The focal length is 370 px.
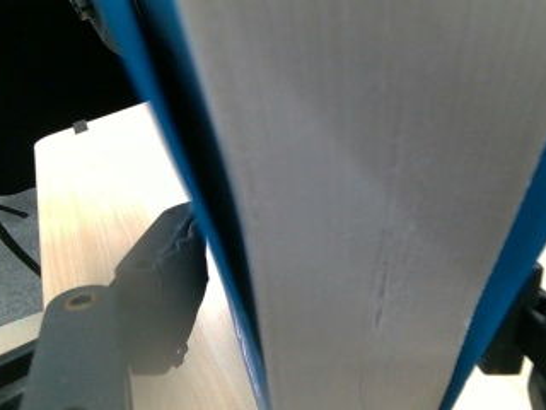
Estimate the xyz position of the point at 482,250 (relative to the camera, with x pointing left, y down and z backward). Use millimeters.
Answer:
(-31, 7, -55)

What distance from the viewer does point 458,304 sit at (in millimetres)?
61

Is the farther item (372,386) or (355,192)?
(372,386)

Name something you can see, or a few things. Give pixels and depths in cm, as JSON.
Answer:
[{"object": "page block", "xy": [394, 205], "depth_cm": 5.1}]

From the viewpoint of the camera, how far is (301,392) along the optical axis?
0.249 feet

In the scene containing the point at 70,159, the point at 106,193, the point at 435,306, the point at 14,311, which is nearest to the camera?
the point at 435,306

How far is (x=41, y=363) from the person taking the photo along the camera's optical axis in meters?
0.055

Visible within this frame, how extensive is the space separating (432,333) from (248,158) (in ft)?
0.153

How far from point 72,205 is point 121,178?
0.213 ft

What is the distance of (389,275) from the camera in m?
0.058

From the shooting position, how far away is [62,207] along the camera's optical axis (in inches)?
17.16

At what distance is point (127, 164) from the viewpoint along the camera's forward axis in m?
0.491

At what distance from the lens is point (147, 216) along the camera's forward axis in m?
0.398

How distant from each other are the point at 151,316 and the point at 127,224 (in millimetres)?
344

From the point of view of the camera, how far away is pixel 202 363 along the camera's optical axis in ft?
0.844

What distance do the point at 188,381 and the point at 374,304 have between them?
0.225 metres

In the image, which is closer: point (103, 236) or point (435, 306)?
point (435, 306)

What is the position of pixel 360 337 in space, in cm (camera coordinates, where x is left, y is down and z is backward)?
(-1.6, 2.4, -6.6)
